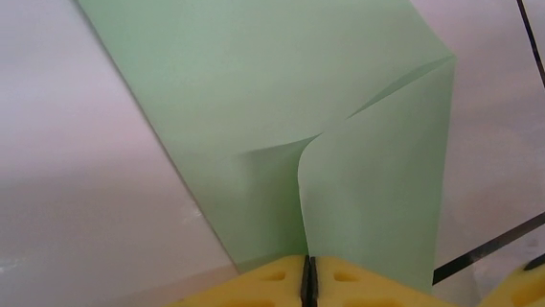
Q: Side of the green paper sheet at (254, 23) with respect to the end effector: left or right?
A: Left
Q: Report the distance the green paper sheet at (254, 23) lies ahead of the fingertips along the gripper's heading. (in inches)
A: 1.5 inches
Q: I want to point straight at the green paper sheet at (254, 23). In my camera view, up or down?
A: Up
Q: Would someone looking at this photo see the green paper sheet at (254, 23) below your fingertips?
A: No
